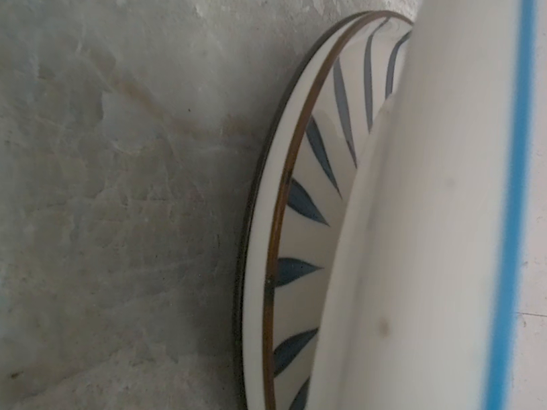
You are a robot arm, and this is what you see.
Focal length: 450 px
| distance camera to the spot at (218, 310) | 15.6 cm |
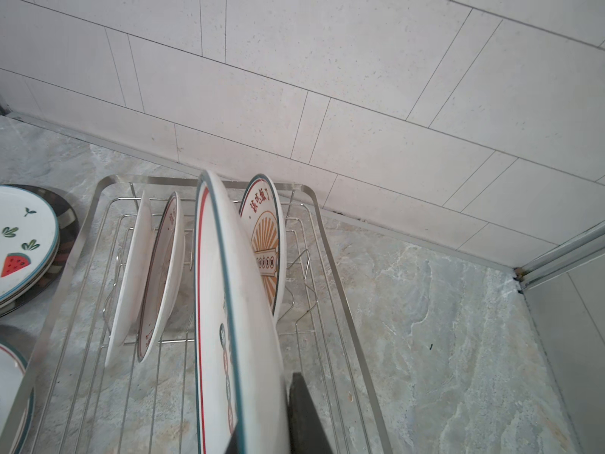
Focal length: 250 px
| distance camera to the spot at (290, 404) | 7.4 cm |
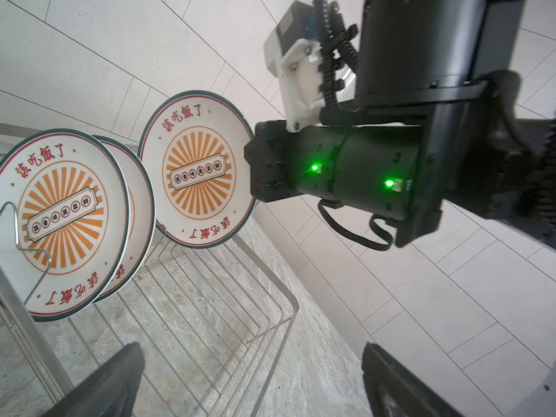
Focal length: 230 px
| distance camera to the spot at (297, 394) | 40.9 cm |
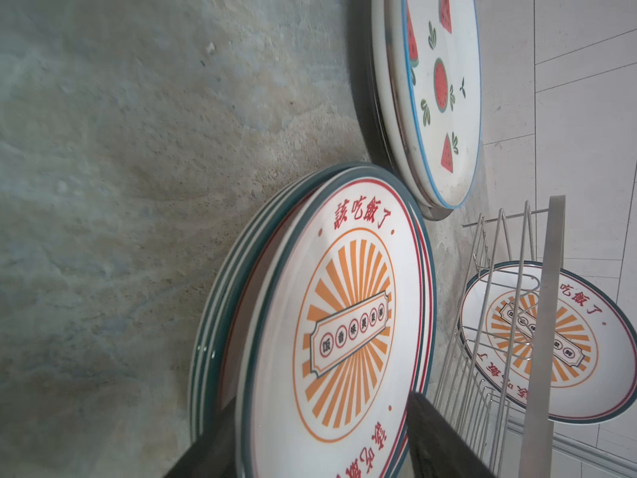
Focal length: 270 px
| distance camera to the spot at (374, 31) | 16.0 cm |
